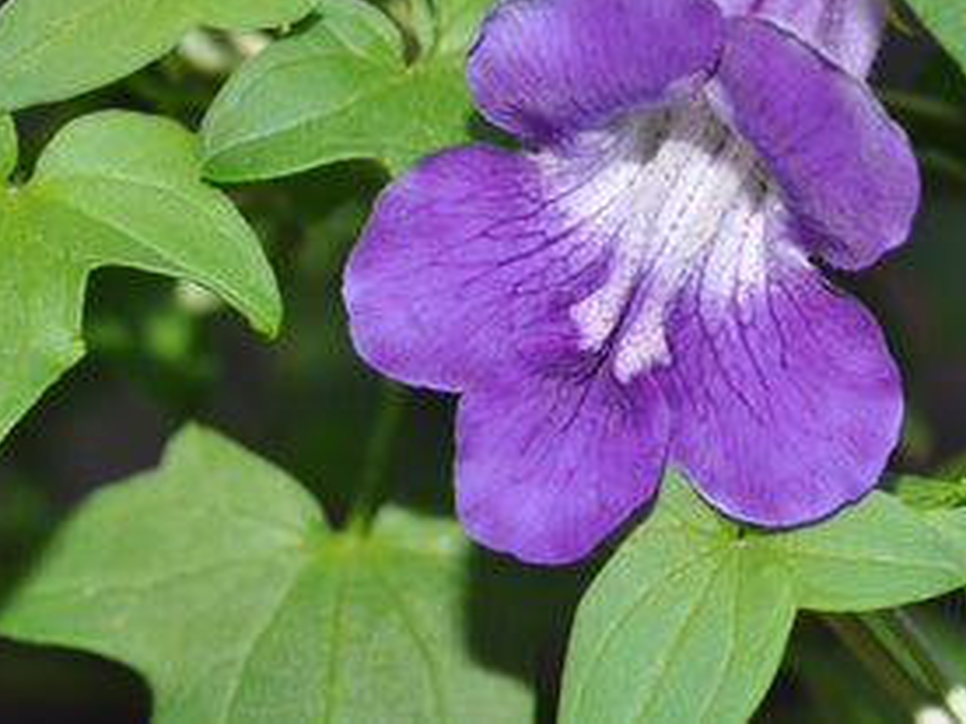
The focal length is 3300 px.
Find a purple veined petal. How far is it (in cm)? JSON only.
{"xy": [778, 389], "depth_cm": 21.0}
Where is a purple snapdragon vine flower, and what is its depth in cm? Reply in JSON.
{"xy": [656, 236], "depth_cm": 22.2}
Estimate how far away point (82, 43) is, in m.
0.209
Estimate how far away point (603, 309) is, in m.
0.217
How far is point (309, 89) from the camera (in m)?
0.215
